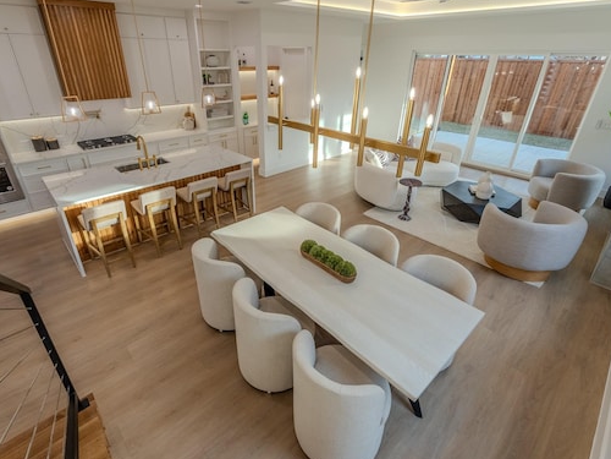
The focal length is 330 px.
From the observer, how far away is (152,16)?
521cm

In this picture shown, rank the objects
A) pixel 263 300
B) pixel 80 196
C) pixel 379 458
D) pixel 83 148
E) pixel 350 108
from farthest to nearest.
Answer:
pixel 350 108 > pixel 83 148 > pixel 80 196 > pixel 263 300 > pixel 379 458

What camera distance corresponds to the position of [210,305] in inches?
116

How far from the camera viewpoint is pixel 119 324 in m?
3.17

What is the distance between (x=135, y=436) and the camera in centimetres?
231

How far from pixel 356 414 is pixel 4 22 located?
613 cm

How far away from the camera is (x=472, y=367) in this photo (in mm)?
2917

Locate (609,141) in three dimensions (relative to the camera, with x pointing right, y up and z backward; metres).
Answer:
(5.19, 1.52, -5.80)

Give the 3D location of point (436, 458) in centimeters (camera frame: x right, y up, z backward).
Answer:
(88, -154, -230)

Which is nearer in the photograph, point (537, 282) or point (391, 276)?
point (391, 276)

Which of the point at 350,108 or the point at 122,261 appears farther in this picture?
the point at 350,108

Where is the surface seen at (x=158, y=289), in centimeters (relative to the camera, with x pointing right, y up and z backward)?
(-167, -67, -363)

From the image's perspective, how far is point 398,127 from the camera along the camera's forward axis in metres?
8.40

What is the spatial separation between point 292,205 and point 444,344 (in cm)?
385

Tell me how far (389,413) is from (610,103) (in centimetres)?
651

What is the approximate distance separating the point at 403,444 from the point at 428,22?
7815 mm

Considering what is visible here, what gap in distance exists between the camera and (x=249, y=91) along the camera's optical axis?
6.85 metres

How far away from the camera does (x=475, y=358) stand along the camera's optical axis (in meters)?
3.00

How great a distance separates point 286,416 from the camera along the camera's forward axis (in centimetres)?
248

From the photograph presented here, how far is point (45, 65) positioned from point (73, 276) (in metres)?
3.21

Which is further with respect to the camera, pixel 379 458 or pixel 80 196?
pixel 80 196

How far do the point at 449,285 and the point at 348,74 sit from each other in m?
5.96

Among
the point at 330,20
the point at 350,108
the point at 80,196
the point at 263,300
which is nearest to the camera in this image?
the point at 263,300
